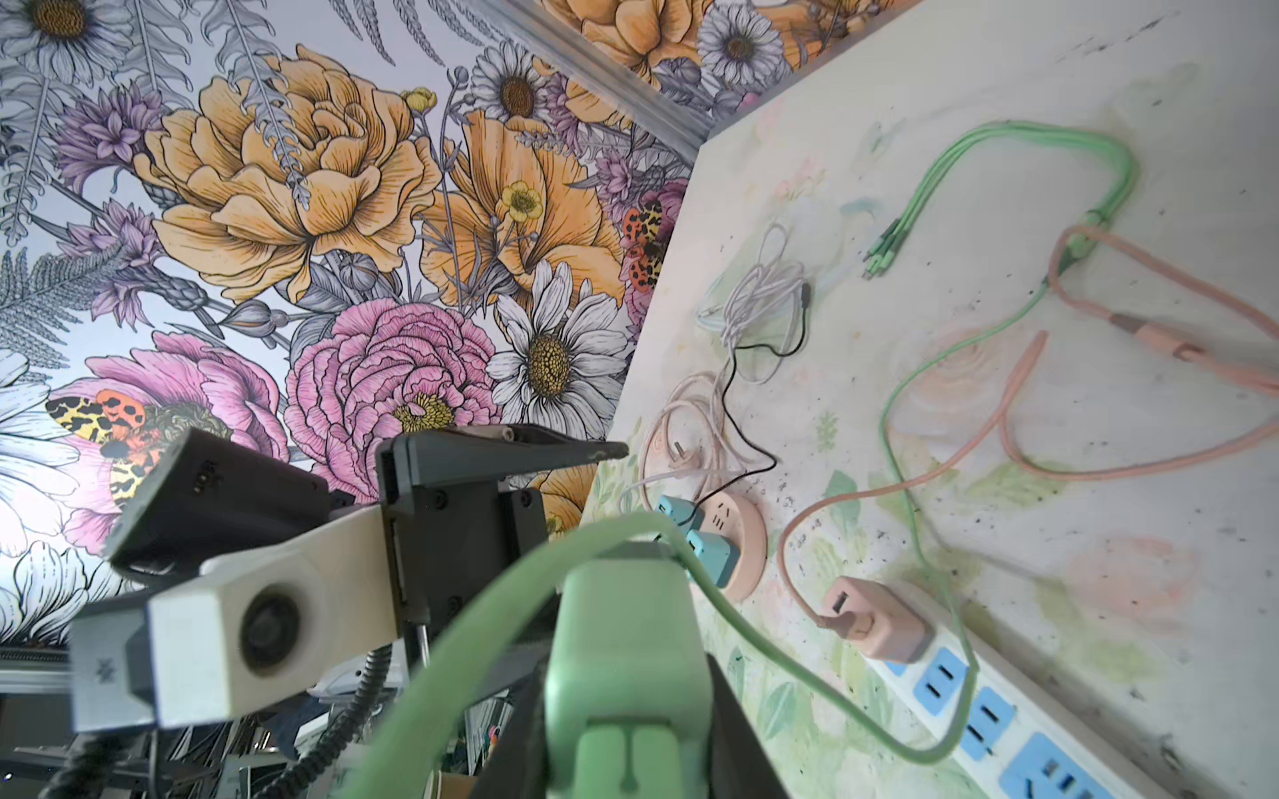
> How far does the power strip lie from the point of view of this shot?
About 22.8 centimetres from the camera.
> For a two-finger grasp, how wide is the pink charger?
Approximately 3.9 centimetres.
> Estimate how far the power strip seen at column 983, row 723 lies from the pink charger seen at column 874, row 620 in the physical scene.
That's roughly 6.6 centimetres.
